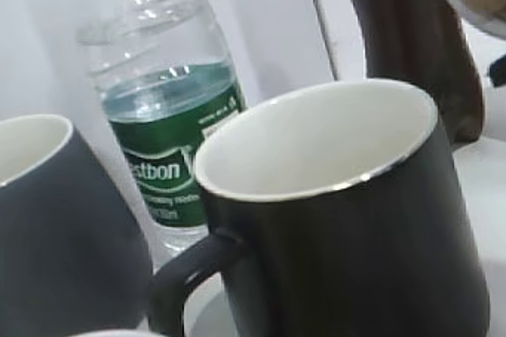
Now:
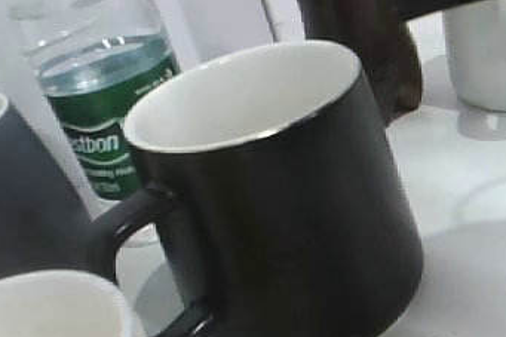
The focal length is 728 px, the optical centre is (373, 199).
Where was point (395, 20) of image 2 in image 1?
[460, 49]
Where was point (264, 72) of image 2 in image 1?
[333, 109]
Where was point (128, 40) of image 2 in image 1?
[194, 69]
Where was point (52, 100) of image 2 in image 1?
[115, 125]
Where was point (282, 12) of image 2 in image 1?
[339, 33]
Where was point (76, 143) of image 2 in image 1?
[136, 169]
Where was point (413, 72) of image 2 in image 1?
[475, 103]
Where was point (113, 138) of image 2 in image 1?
[175, 167]
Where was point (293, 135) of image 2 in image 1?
[368, 187]
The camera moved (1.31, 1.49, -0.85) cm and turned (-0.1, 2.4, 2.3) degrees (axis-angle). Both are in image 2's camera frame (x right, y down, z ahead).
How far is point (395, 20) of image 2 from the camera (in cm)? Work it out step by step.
In image 1: (460, 49)
Lens distortion: small
Without the rotation = (460, 49) rotated by (0.1, -2.4, -2.3) degrees = (423, 46)
Shift in x = 423 - 395 = 28 px
Pixels from centre = 423 - 373 = 50 px
Depth = (focal length * move right - pixels from centre * move ahead) / shift = (728 * 1.31 - 50 * (-0.85)) / 28 = (953.68 - (-42.5)) / 28 = 996.18 / 28 = 35.6 cm
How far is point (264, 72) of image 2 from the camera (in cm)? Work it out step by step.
In image 1: (333, 109)
Lens distortion: small
Without the rotation = (333, 109) rotated by (0.1, -2.4, -2.3) degrees = (299, 110)
Shift in y = 110 - 72 = 38 px
Pixels from centre = 110 - 199 = -89 px
Depth = (focal length * move down - pixels from centre * move ahead) / shift = (728 * 1.49 - (-89) * (-0.85)) / 38 = (1084.72 - 75.65) / 38 = 1009.07 / 38 = 26.6 cm
